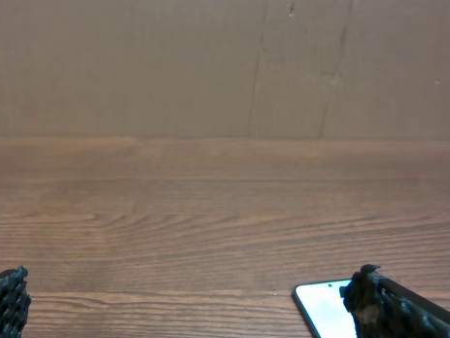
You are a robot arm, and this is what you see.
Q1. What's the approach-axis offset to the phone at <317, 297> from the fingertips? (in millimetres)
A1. Looks like 144 mm.

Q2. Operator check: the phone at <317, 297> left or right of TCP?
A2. From what I can see, right.

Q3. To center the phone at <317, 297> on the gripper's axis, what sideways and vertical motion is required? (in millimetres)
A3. It's 131 mm to the right and 160 mm down in the gripper's frame.

